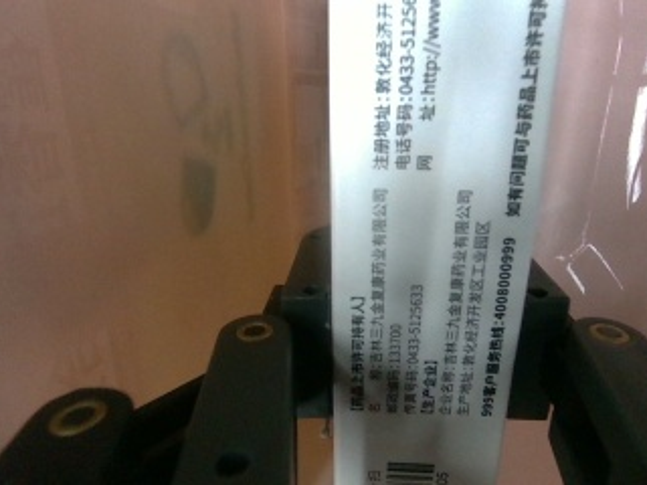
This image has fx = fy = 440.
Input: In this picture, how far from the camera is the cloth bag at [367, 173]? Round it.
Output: Not in the image.
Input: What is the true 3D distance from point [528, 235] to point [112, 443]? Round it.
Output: 6 centimetres.
